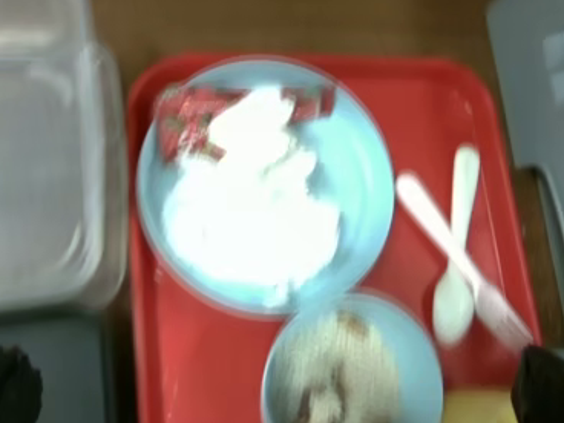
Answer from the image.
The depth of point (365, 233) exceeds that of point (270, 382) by 5.2 cm.
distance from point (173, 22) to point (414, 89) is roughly 20.4 cm
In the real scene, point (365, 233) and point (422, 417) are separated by 13.0 cm, point to point.
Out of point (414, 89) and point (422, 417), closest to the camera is point (422, 417).
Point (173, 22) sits 38.1 cm from the camera.
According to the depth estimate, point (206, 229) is 34.7 cm from the camera.
